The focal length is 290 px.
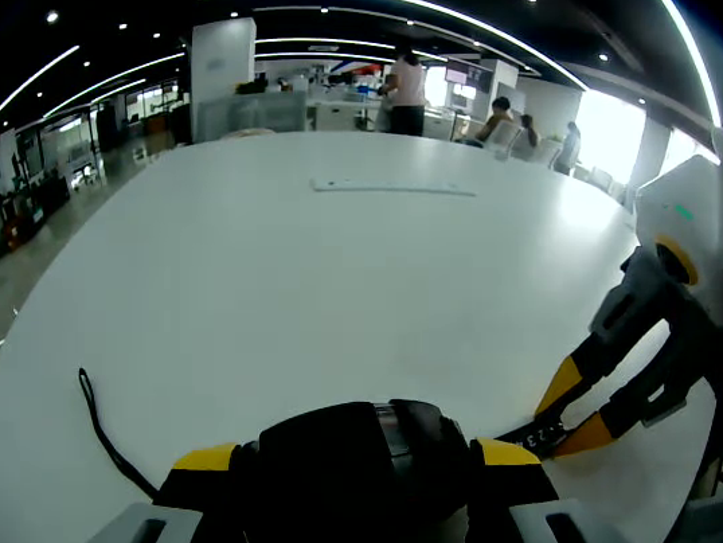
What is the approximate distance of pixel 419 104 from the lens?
242.9 centimetres

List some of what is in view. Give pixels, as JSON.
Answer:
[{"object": "tape measure", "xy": [358, 493]}]

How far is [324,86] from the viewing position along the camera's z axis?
4.566 metres

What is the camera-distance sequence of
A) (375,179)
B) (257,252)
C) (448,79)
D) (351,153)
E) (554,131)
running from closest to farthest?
1. (257,252)
2. (375,179)
3. (351,153)
4. (448,79)
5. (554,131)

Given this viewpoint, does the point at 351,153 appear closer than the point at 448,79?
Yes

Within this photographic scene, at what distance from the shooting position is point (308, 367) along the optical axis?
175mm

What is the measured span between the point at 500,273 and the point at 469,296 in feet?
0.229

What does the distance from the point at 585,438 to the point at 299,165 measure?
58.1 cm

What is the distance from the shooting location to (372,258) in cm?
28.3

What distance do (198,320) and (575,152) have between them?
473.1 centimetres

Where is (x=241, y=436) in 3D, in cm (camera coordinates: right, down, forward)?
(-7.0, 9.1, 13.1)

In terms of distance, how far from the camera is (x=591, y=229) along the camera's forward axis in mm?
516

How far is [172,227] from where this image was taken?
12.28 inches

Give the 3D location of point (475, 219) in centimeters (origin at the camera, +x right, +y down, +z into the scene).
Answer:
(16.9, -8.1, 40.1)

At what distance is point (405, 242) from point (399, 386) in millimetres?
182

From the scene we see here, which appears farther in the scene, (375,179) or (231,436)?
(375,179)

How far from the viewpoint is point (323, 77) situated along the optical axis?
4667 mm

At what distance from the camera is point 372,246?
0.988 feet
